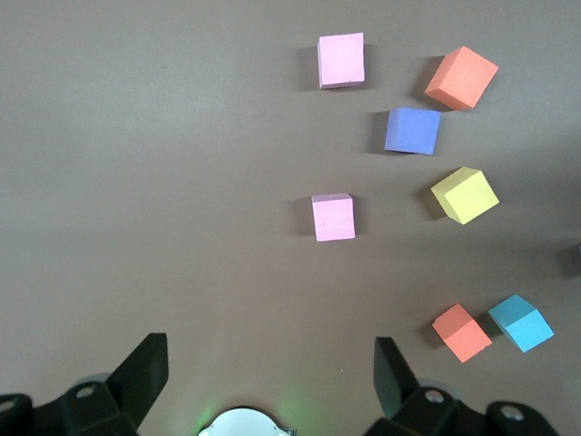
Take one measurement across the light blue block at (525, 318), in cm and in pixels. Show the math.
True span ≈ 6.4 cm
Edge pixels: (505, 334), (537, 310)
Span in pixels = √((537 − 505)² + (334 − 310)²) = 40 px
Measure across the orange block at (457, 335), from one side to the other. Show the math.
True span ≈ 6.2 cm
Edge pixels: (446, 345), (475, 321)
Span in pixels = √((475 − 446)² + (345 − 321)²) = 38 px
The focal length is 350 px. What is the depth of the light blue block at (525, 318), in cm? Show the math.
Distance from the camera = focal length × true span ÷ span in pixels = 350 × 6.4 ÷ 40 = 56.0 cm
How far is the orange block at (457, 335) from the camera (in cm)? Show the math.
Distance from the camera = focal length × true span ÷ span in pixels = 350 × 6.2 ÷ 38 = 57.1 cm
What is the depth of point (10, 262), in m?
0.634
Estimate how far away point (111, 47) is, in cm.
54.2
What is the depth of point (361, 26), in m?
0.531
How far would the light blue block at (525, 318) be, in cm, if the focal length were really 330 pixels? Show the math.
Distance from the camera = focal length × true span ÷ span in pixels = 330 × 6.4 ÷ 40 = 52.8 cm
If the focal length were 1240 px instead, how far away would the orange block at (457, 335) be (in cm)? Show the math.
Distance from the camera = focal length × true span ÷ span in pixels = 1240 × 6.2 ÷ 38 = 202.3 cm
